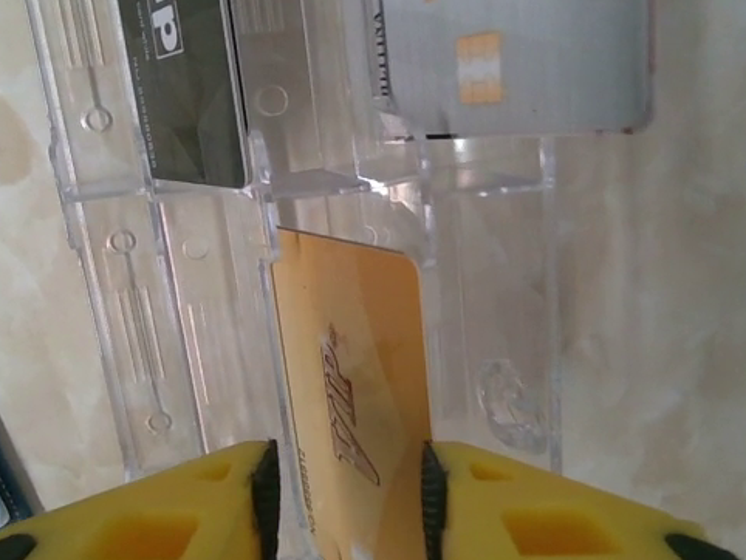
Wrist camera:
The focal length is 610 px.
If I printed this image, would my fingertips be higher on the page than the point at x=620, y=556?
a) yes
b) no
a
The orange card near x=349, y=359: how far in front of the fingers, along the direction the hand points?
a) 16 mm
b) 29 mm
b
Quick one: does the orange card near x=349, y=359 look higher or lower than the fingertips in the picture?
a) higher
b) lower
a
